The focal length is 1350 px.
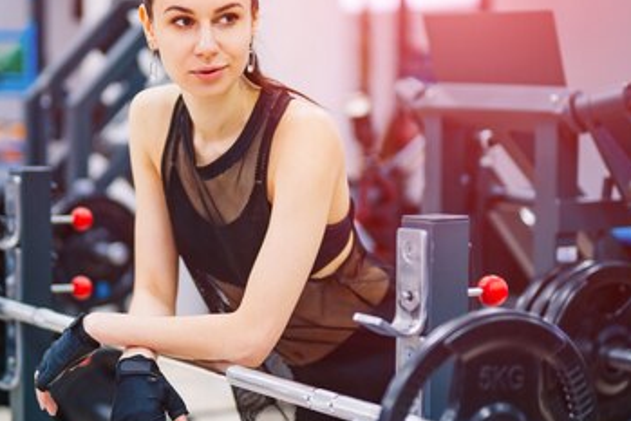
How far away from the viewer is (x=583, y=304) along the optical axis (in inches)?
117

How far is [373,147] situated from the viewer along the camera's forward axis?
754 centimetres

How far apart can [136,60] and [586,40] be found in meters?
3.81

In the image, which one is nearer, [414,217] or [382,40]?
[414,217]

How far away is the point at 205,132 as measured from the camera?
1.94 m

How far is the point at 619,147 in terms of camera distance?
10.3 ft

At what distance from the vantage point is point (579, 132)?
313cm

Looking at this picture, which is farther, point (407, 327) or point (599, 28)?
point (599, 28)

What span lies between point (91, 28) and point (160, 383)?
359cm

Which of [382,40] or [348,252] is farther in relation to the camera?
[382,40]

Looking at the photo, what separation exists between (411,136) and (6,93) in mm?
2320

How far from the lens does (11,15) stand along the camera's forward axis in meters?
9.15

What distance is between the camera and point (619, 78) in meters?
7.87

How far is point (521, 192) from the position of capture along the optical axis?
12.1ft

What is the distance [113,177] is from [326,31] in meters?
1.44

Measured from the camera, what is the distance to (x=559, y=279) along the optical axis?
299cm

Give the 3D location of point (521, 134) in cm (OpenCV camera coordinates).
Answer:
(52, -19, 343)

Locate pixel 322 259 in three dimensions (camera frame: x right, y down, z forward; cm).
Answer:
(1, 7, 194)

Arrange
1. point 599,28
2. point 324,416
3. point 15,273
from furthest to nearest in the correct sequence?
point 599,28, point 15,273, point 324,416

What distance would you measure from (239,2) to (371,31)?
23.7ft

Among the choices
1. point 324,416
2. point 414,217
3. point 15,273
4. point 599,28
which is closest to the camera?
point 414,217

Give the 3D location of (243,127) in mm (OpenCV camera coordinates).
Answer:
(-102, -117, 1898)

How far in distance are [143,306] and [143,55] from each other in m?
4.01
